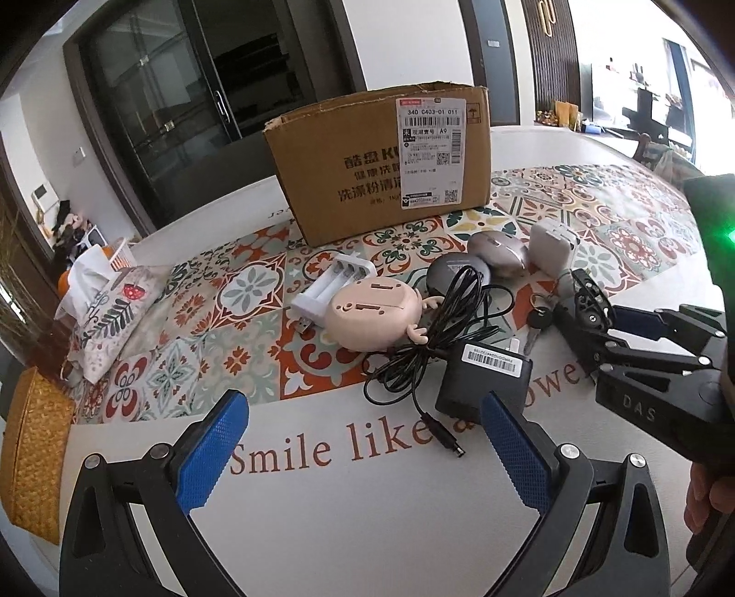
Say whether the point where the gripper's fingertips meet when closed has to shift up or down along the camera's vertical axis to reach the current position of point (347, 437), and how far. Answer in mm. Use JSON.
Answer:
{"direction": "down", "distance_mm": 48}

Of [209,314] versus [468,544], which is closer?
[468,544]

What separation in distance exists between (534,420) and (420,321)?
10.7 cm

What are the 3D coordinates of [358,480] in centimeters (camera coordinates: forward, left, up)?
(15.3, 0.4, -10.4)

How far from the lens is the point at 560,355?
172mm

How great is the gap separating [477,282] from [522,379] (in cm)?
7.6

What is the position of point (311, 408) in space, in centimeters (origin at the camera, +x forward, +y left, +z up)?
(19.3, 3.8, -7.0)

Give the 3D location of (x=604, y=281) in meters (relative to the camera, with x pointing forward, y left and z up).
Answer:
(0.201, -0.236, 0.031)

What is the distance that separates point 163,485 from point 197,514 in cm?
16.3

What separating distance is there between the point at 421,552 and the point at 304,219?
12.31 inches

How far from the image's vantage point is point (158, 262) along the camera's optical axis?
45.8 centimetres

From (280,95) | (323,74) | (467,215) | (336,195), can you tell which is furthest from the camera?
(280,95)

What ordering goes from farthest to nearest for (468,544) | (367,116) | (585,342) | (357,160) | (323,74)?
1. (323,74)
2. (357,160)
3. (367,116)
4. (585,342)
5. (468,544)

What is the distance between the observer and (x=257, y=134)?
0.598m

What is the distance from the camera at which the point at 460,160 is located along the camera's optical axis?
261 millimetres

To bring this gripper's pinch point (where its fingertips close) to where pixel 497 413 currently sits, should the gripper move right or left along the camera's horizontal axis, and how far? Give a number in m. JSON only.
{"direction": "right", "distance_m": 0.051}

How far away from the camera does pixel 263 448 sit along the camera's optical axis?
0.178 m

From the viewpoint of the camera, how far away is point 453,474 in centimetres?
14.3

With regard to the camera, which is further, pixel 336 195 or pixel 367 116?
pixel 336 195

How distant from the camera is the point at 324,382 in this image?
206 millimetres

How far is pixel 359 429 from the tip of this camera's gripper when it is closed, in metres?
0.062

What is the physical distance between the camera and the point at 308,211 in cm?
28.7

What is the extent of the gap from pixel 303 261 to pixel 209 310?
12.7cm

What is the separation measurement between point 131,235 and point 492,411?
2.080 metres

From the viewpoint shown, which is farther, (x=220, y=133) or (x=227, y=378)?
(x=220, y=133)

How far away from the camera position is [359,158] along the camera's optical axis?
0.249 m

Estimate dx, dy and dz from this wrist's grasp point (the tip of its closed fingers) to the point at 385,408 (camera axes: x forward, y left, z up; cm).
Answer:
(5.1, -1.4, -3.0)
